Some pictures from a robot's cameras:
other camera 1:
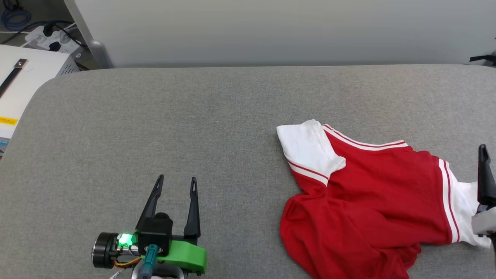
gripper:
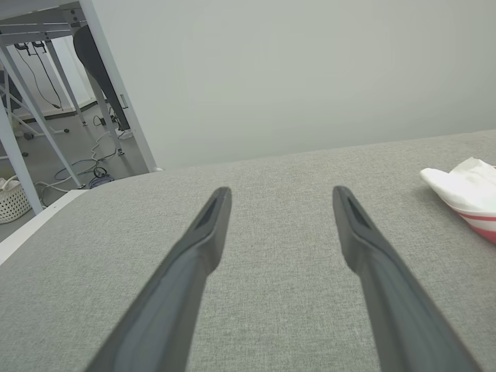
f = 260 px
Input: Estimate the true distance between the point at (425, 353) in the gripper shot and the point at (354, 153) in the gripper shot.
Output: 38.7 centimeters
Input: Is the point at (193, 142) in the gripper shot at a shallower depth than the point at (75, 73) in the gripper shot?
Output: yep
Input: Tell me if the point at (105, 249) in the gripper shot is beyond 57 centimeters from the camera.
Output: nope
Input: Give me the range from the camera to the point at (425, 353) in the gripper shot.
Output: 4.8 centimeters
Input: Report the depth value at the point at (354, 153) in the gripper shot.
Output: 39.9 centimeters
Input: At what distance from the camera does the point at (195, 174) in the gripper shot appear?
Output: 43.4 centimeters
